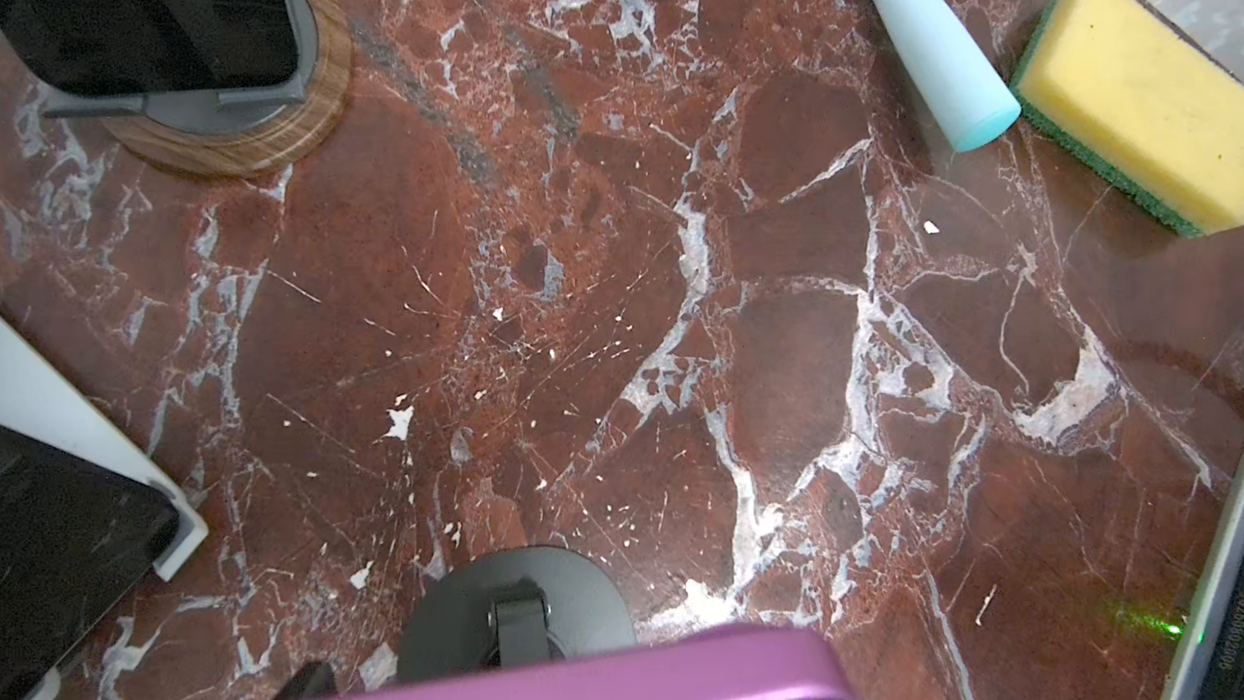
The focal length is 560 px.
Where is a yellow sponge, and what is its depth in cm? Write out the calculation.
Position in the image: (1115, 87)
Edge pixels: (1100, 173), (1198, 51)
Apparent span = √((1198 - 1100)² + (173 - 51)²) = 156 px
True span ≈ 7.2 cm
Distance = focal length × true span / apparent span = 560 × 7.2 / 156 = 25.8 cm
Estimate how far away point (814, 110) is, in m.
0.254
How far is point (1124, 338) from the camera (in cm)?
26.2
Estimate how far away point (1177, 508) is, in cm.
25.0
